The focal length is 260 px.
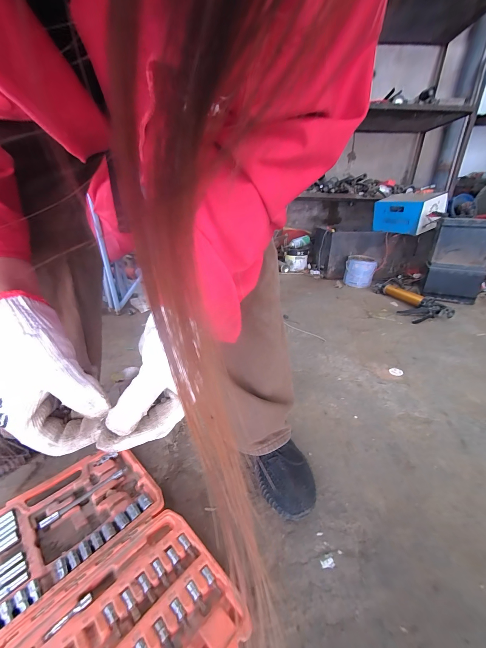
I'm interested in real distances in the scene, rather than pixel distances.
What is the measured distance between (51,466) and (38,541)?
0.164m

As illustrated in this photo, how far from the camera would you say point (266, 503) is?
0.477 m

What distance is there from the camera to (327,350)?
91.2cm

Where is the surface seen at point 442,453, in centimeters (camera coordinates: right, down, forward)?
(41.5, 26.9, 54.8)

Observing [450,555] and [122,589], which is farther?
[450,555]

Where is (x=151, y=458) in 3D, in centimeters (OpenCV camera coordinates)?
(-18.8, 27.5, 53.9)

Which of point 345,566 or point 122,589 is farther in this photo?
point 345,566

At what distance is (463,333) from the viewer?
1.009 meters

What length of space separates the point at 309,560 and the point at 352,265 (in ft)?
4.413

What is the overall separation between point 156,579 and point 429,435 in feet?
1.941

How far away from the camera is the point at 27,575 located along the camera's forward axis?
350 mm

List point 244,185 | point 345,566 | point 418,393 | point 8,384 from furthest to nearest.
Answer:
point 418,393
point 345,566
point 244,185
point 8,384

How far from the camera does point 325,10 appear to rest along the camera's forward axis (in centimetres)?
18.1

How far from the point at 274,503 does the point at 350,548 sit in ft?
0.417

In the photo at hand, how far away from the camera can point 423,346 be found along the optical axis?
0.957m

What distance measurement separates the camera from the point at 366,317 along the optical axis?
1153 millimetres

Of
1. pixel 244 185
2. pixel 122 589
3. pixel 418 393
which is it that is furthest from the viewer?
pixel 418 393

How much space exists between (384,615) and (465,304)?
4.229 feet

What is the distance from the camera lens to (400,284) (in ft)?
4.465

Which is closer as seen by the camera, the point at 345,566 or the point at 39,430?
the point at 39,430

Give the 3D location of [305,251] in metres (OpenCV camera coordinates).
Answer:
(0.417, -0.482, 1.743)

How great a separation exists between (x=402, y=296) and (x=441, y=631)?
4.014ft

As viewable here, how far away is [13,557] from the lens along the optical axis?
0.368 metres
